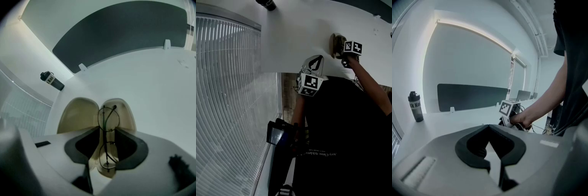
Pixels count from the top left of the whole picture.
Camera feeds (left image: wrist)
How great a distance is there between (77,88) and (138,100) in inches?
12.23

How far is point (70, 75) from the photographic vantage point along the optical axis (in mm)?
577

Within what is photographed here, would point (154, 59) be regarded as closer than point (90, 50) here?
Yes

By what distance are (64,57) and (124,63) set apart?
0.381 metres

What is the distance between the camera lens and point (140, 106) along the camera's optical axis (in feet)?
0.400

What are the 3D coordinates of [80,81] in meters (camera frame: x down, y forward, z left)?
(-0.107, 0.361, 0.112)

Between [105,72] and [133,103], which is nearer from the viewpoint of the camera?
[133,103]

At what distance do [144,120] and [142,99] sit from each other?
0.186ft

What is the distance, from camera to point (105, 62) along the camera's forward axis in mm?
329

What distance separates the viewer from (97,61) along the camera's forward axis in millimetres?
336

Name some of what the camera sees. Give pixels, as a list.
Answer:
- white table [167,83]
- dark partition panel [126,30]
- open beige glasses case [78,114]
- dark bottle [53,81]

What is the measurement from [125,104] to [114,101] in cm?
3.1

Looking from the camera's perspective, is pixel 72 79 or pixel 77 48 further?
pixel 72 79

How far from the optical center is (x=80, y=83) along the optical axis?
1.125 ft

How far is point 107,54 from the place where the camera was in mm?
286

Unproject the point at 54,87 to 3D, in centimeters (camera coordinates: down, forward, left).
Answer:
(-9.1, 44.4, 37.6)

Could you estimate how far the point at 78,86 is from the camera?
0.334 meters

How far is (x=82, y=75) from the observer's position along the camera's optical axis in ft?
1.255
